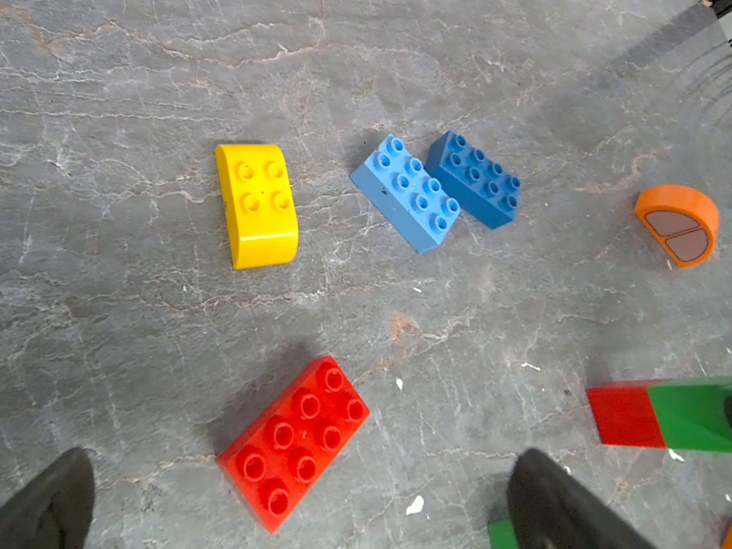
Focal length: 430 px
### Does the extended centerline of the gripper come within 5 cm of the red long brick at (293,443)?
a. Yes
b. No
b.

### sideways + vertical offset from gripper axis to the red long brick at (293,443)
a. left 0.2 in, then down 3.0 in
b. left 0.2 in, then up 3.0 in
a.

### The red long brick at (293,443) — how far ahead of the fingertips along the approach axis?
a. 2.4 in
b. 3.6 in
a.

